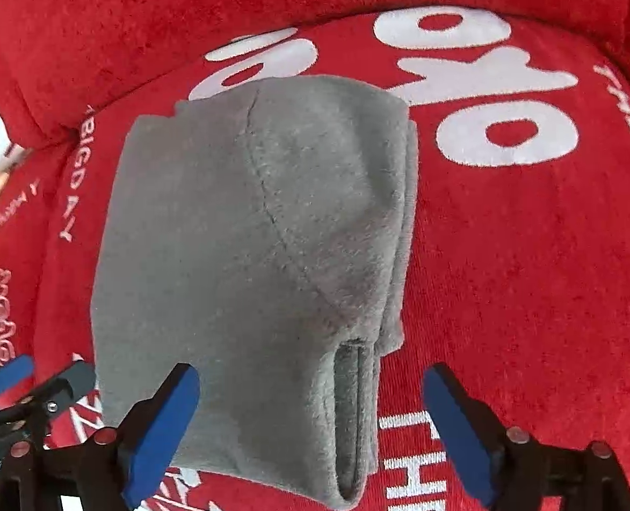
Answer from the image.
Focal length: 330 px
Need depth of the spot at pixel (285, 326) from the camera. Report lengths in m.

Roughly 0.18 m.

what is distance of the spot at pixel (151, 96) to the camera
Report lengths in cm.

It's roughly 35 cm from the lens.

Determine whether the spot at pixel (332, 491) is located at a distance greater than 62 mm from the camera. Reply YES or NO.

YES

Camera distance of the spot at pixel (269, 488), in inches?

8 in or so.

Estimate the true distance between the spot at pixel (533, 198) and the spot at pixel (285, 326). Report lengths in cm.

Approximately 19 cm.

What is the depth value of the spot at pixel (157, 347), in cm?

20 cm or so.

